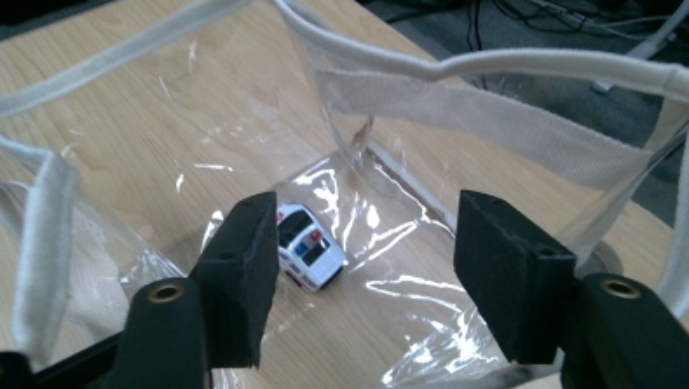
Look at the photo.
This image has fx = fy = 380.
[request] Estimate the distance from the camera to pixel (x=353, y=177).
[reply] 331 mm
[request] How much is the distance from pixel (x=573, y=213) to pixel (x=353, y=177)?
[reply] 194 mm
[request] i need the depth for pixel (x=114, y=302)
[reply] 263 mm
[request] Which has the larger depth value, pixel (x=573, y=213) or pixel (x=569, y=288)?
[reply] pixel (x=573, y=213)
[request] Say which is nearer to the lens: pixel (x=635, y=122) or pixel (x=491, y=23).
[reply] pixel (x=635, y=122)
[request] Find the distance between pixel (x=386, y=143) and the camera.
[reply] 347 mm
[request] how far pixel (x=569, y=288) from pixel (x=491, y=23)
[reply] 1687 mm
